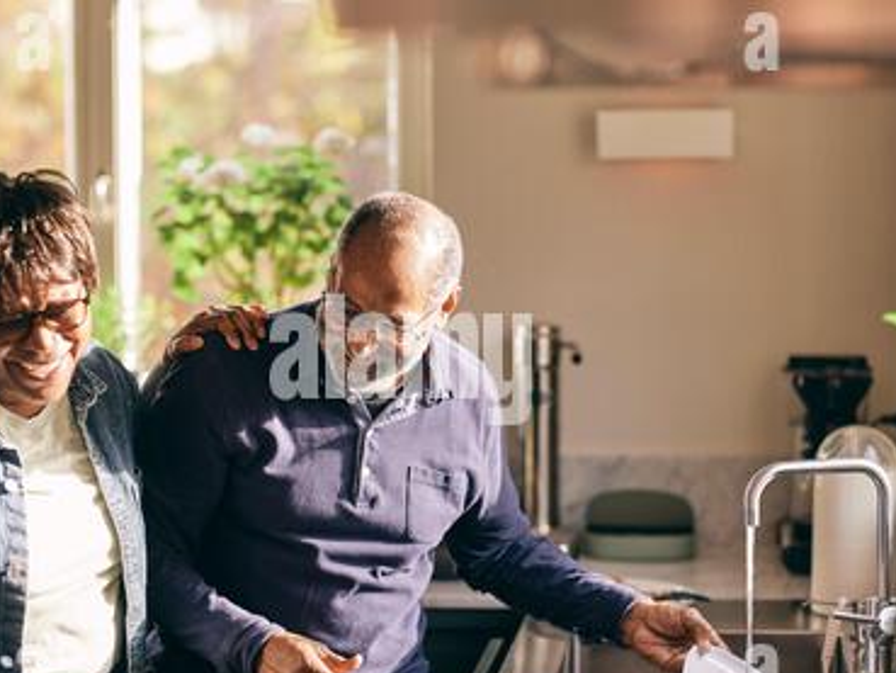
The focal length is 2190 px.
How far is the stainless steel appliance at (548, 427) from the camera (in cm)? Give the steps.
Edges: (558, 325), (541, 531)
True span ≈ 34.3 cm
Apparent span = √((558 - 541)² + (531 - 325)²) = 207 px
Distance from the camera = focal length · true span / apparent span = 2190 · 34.3 / 207 = 362.9 cm
